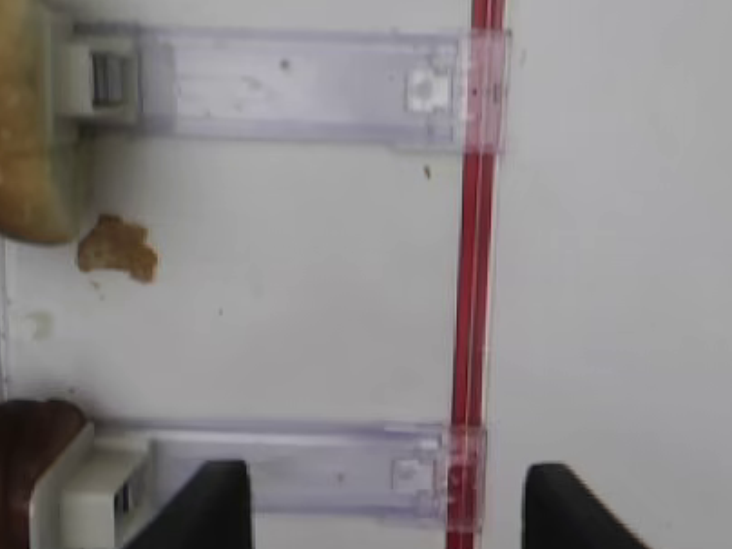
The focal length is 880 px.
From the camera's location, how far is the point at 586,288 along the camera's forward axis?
295 mm

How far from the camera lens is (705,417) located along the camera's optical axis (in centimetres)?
30.3

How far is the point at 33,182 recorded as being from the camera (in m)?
0.220

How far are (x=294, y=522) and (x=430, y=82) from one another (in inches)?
6.29

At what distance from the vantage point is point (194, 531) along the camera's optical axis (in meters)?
0.097

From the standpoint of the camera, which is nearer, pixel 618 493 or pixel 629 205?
pixel 629 205

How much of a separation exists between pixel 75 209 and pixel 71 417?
0.069 m

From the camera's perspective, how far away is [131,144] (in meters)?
0.290

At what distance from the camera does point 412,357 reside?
11.87 inches

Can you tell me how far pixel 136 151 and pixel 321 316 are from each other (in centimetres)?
8.1

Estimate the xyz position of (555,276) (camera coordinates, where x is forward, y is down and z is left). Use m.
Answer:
(0.295, 0.001, -0.063)

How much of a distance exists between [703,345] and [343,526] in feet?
0.460

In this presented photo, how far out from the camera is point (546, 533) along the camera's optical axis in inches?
3.98

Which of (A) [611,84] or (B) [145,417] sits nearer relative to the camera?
(A) [611,84]

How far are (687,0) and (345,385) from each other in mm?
166

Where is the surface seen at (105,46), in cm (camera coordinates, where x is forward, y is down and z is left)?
(26.4, -6.7, 7.6)

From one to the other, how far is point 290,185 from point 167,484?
114 mm

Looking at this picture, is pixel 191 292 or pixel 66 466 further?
pixel 191 292

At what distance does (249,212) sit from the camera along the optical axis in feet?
0.962

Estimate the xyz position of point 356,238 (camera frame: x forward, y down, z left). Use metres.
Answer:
(0.294, -0.012, 0.003)

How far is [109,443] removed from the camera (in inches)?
11.88
